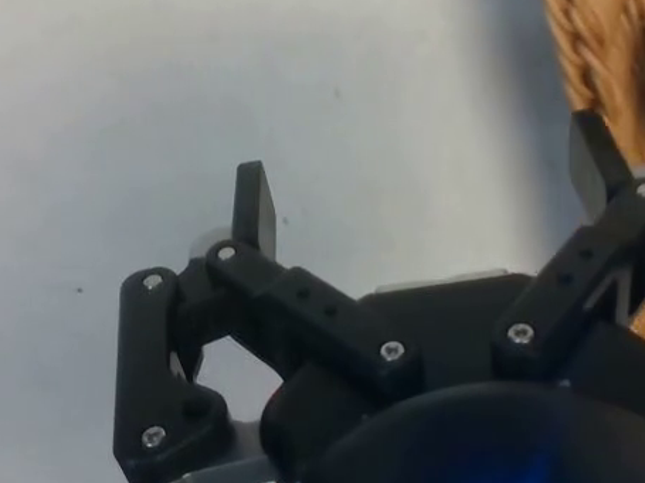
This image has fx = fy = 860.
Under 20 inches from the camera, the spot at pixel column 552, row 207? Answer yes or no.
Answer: yes
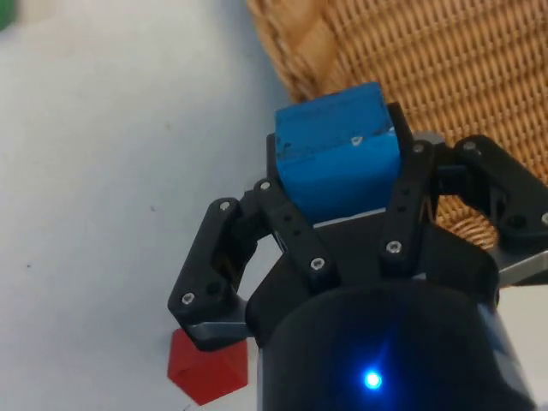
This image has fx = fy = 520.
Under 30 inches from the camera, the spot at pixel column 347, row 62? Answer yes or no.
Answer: yes
